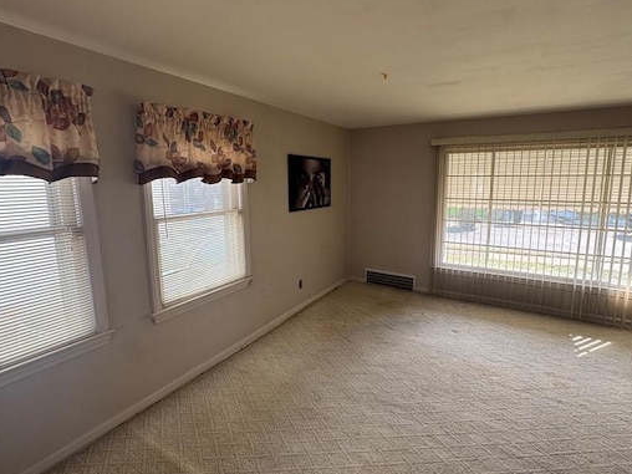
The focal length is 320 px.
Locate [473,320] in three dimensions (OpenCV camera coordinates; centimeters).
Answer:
(173, 90, 348)

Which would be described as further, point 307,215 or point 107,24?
point 307,215

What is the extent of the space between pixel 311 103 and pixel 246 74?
36.9 inches

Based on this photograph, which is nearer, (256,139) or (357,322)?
(256,139)

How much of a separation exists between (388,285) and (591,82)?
312 centimetres

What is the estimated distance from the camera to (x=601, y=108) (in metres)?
3.02

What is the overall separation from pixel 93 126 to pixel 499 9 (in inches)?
83.9

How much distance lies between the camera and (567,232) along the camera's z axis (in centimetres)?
335

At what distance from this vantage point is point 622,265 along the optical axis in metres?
3.12

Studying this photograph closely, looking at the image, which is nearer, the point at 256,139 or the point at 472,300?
the point at 256,139

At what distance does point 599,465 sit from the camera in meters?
1.72

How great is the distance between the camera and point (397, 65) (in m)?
2.01

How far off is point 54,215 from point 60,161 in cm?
30

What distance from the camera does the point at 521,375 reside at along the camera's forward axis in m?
2.52

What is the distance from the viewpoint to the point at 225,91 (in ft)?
8.52

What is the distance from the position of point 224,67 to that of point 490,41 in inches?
64.0

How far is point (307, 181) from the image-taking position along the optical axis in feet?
12.0

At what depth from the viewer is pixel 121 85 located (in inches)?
77.6

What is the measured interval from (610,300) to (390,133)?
308cm

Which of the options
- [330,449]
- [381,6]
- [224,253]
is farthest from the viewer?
[224,253]

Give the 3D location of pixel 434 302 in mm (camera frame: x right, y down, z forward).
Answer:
(1489, 807, 3977)

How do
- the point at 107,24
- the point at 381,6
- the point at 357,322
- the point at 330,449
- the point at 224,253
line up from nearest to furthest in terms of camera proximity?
1. the point at 381,6
2. the point at 107,24
3. the point at 330,449
4. the point at 224,253
5. the point at 357,322

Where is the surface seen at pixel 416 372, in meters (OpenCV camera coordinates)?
(0.82, 1.08, 2.61)
